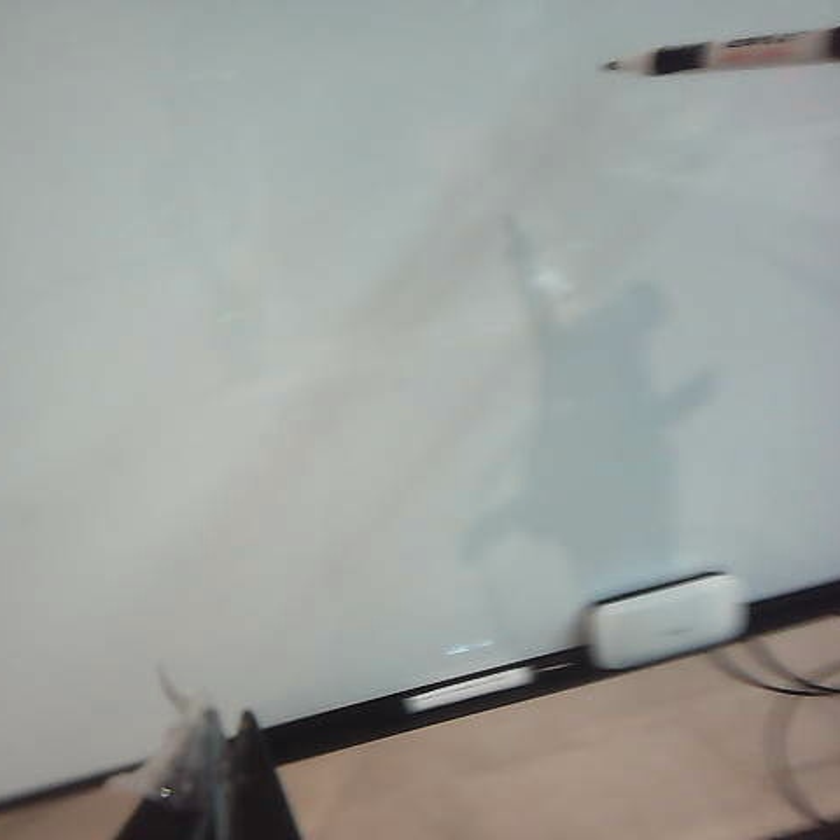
Question: Left or right of the claw is the marker pen at (725,56)? Format: JSON
Answer: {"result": "right"}

Question: Teleop check: in the wrist view, should I jog up or down to line up with the marker pen at (725,56), and how far, in inches? Format: JSON Positive means up.
Answer: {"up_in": 2}

Question: How far ahead of the fingertips is the marker pen at (725,56), measured along the gripper's pointing direction, in inches? Format: JSON
Answer: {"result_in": 14}

